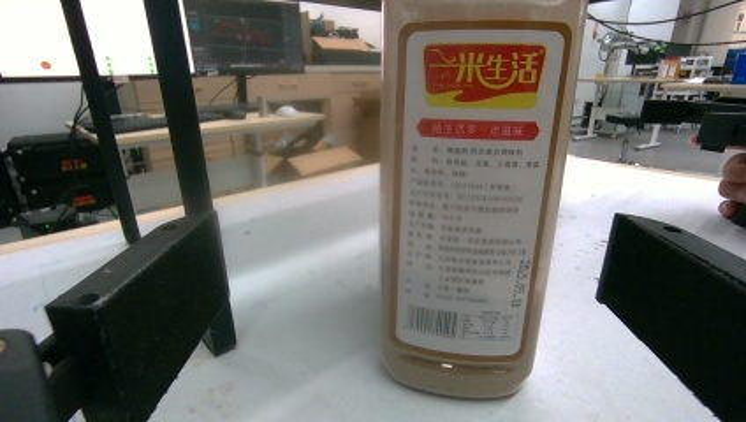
width of the smooth printed label at x=479, y=189?

5.3 centimeters.

Tell me the actual length of the smooth printed label at x=479, y=189.

12.4 centimeters.

